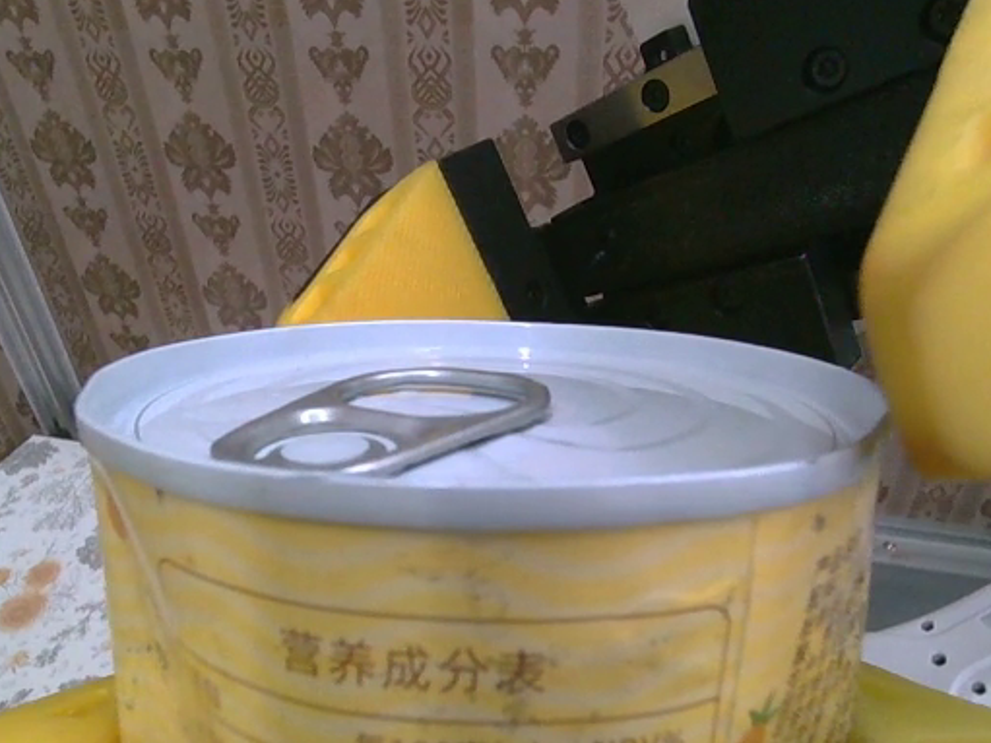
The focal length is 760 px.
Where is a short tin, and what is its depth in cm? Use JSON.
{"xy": [474, 600], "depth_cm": 4.4}
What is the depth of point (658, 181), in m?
0.139
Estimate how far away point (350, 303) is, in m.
0.128
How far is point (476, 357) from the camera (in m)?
0.100
